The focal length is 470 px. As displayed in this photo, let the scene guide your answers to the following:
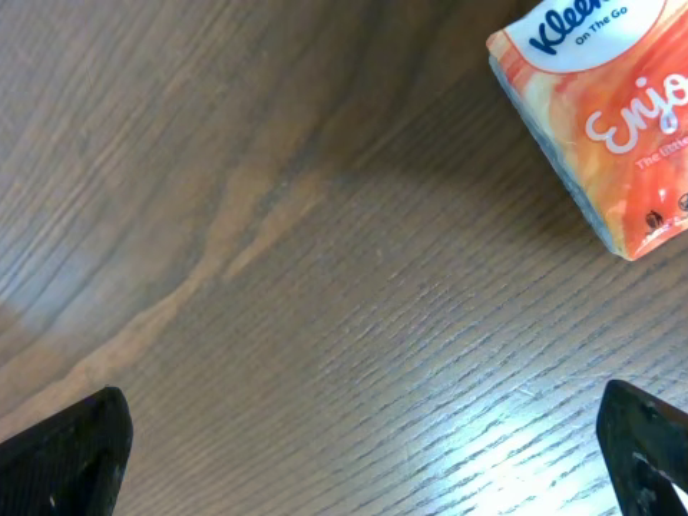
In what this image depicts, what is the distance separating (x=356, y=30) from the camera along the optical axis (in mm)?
170

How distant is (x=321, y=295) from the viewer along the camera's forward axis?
0.613 ft

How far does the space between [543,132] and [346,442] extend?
137 millimetres

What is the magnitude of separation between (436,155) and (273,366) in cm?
10.9

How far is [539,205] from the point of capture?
152 mm

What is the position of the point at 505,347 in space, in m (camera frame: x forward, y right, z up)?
(0.161, 0.057, -0.031)

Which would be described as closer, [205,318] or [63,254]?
[205,318]

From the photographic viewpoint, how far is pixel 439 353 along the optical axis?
0.559ft

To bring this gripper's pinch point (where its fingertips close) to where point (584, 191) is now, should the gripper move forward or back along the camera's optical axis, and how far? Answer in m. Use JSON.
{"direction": "forward", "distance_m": 0.026}

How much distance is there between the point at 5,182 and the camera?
0.254m

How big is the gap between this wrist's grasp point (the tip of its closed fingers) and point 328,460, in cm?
11.0

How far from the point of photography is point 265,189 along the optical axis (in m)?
0.192

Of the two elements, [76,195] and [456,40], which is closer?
[456,40]

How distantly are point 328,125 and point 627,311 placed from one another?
12.2cm

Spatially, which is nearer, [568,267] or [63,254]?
[568,267]

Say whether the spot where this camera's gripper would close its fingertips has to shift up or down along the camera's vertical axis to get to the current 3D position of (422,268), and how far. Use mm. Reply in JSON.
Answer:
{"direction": "up", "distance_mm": 30}

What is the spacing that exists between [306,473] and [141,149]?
0.162m

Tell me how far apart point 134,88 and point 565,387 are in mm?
218

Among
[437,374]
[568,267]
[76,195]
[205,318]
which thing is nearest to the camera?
[568,267]

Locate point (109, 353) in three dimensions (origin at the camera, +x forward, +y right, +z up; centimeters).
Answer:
(23.6, -11.8, -4.8)

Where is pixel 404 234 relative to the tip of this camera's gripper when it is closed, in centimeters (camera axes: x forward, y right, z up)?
(7.6, 2.0, 4.3)

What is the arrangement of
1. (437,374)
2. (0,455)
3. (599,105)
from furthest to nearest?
(437,374), (599,105), (0,455)

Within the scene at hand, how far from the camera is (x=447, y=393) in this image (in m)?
0.171

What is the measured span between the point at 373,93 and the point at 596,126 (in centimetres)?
8.2

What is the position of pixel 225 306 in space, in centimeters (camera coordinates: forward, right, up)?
(20.6, -5.2, -2.1)

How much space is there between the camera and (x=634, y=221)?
4.54 inches

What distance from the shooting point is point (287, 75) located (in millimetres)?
183
